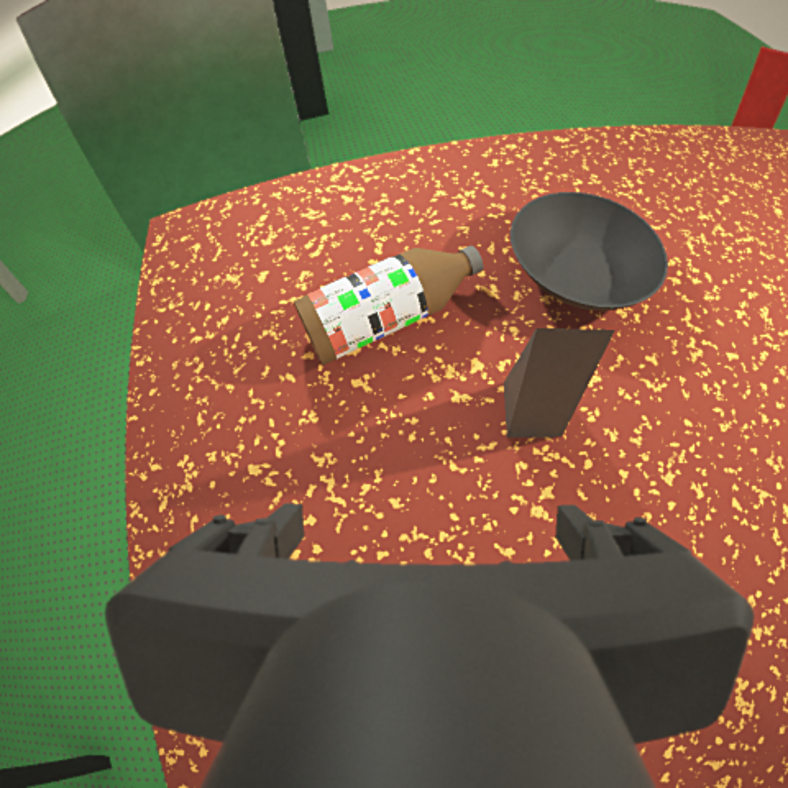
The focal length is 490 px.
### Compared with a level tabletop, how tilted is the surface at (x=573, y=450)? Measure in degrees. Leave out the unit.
0

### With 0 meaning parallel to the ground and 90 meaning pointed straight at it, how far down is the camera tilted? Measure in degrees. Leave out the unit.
61

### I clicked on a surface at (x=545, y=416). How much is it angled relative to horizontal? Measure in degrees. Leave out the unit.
90

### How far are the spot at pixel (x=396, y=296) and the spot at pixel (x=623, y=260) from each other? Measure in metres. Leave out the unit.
0.281

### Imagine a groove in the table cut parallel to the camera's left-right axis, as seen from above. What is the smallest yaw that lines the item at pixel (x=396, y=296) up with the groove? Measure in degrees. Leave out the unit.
27

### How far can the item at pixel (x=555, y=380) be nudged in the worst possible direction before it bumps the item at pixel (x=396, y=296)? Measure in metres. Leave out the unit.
0.097

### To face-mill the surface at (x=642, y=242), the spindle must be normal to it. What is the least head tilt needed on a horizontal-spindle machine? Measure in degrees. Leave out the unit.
33

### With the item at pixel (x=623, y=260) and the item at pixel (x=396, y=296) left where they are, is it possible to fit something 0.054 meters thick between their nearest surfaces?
no

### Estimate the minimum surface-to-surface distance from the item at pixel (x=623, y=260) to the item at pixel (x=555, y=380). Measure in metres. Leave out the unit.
0.077

